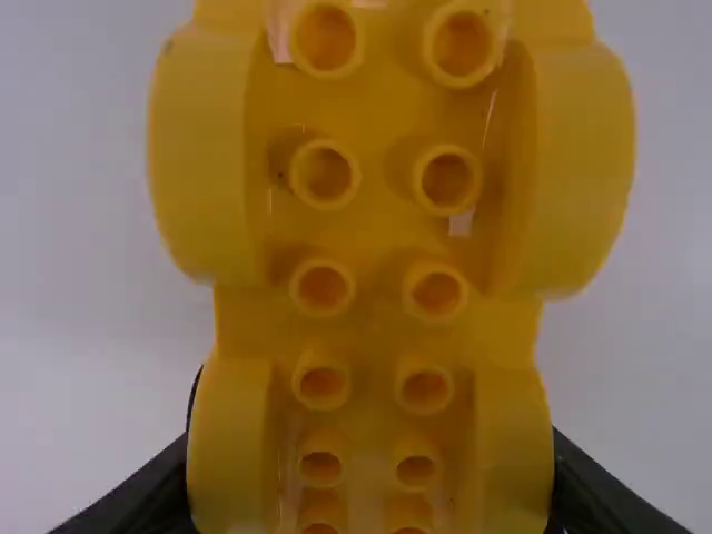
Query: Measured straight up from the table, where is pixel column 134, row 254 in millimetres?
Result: 0
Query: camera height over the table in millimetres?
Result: 122
